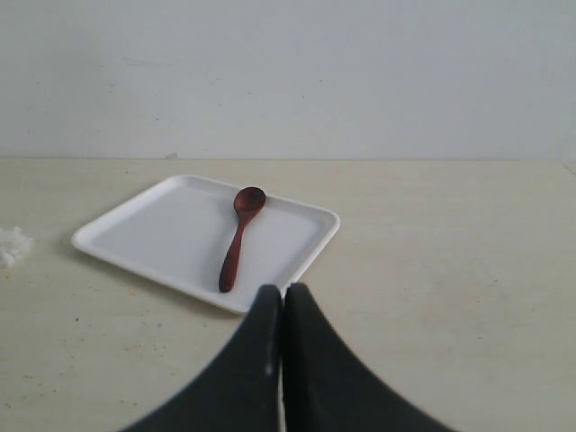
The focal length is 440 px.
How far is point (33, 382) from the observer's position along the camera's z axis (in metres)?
0.341

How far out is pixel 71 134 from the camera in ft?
2.264

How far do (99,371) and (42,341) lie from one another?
6.7 cm

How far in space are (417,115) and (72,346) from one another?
517 mm

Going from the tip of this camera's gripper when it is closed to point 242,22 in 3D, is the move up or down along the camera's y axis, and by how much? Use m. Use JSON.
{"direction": "up", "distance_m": 0.262}

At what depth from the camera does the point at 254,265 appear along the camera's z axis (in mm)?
457

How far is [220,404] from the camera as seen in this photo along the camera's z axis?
0.214ft

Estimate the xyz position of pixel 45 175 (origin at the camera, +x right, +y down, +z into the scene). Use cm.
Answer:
(-35.3, -3.1, 65.7)

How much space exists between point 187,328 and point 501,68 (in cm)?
52.1

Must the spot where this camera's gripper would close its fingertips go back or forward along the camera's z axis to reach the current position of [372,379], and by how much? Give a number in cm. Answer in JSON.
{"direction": "back", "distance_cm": 4.5}

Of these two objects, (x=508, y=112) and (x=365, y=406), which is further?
(x=508, y=112)

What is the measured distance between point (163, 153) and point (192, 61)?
0.510 ft

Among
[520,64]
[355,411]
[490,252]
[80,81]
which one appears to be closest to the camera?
[355,411]

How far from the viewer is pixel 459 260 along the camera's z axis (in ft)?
1.512

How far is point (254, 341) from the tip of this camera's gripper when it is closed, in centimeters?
3.5

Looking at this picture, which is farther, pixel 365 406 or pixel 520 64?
pixel 520 64

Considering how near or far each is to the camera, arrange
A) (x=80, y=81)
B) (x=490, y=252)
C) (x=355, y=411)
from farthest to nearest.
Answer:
1. (x=80, y=81)
2. (x=490, y=252)
3. (x=355, y=411)

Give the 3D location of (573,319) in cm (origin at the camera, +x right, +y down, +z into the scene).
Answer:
(24.9, 10.6, 38.7)

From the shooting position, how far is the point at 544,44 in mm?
585

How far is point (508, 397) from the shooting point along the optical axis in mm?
322

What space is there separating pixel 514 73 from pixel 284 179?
1.126 ft

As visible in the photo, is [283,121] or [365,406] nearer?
[365,406]

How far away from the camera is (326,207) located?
56.0cm

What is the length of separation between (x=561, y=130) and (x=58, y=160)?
2.490 ft

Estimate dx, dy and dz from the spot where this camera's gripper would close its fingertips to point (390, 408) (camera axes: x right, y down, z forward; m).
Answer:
(0.016, -0.001, -0.055)

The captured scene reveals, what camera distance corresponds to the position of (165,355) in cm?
36.0

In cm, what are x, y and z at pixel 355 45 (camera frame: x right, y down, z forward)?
(9.3, -20.3, 59.7)
